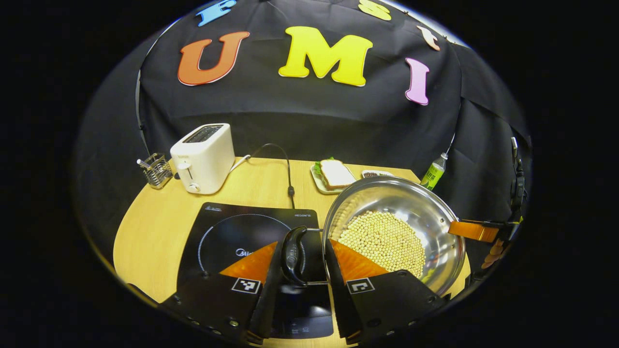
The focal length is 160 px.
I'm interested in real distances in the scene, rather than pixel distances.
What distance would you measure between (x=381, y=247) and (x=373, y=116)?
587 mm

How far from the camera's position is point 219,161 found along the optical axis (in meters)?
0.379

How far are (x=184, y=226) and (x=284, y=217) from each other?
0.253 meters

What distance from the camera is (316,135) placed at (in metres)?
0.612

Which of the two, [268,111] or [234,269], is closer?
[234,269]

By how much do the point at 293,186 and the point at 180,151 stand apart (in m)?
0.330

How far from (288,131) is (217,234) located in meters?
0.486

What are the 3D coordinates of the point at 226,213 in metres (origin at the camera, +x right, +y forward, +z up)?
(-0.176, 0.290, -0.092)

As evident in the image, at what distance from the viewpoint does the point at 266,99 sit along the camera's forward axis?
0.494 m

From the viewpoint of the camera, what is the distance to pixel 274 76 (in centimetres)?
44.5

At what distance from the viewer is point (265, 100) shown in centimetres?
49.7

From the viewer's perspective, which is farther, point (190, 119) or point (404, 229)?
point (190, 119)

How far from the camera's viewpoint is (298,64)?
1.394ft

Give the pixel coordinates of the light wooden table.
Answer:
(159, 227)

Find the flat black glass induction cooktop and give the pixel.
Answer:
(242, 237)

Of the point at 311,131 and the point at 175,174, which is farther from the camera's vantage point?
the point at 311,131

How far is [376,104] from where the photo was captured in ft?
1.762

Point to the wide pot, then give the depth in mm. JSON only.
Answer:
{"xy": [394, 232], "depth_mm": 206}

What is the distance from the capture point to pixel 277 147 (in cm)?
61.5

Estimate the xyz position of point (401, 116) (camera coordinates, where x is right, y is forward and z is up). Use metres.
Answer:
(0.435, 0.572, 0.311)
